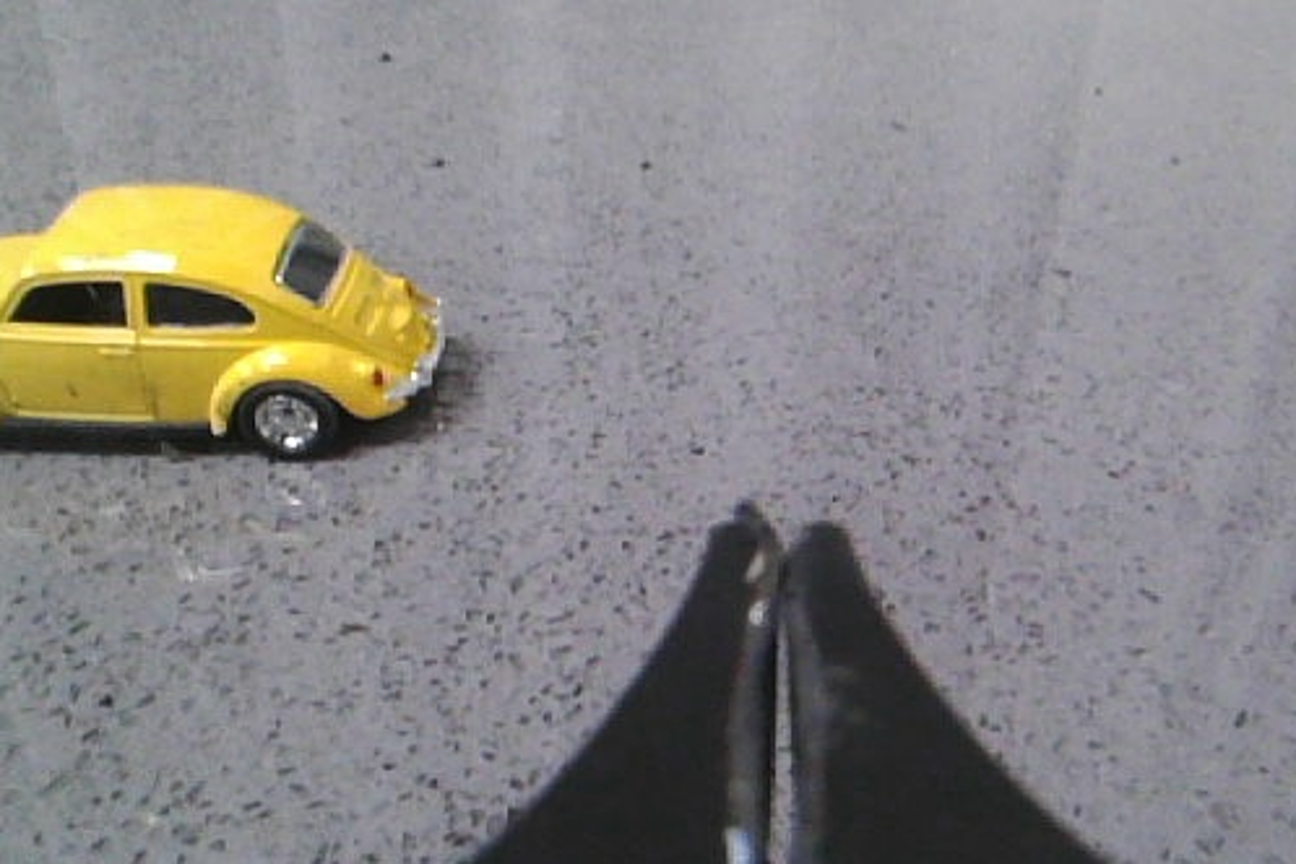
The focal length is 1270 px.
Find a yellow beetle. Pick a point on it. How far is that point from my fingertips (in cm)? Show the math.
Where the fingertips would meet: pixel (787, 610), depth ≈ 11.7 cm
Yellow beetle: pixel (173, 303), depth ≈ 24.2 cm
Forward = object depth - fingertip depth = 24.2 - 11.7 = 12.5 cm
Right of the fingertips ≈ -11.5 cm
Down from the fingertips ≈ -2.4 cm
Total distance = √(forward² + right² + down²) = √(12.5² + (-11.5)² + (-2.4)²) = 17.2 cm
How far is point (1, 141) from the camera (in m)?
0.369
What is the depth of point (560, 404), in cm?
27.3
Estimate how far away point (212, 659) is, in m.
0.204
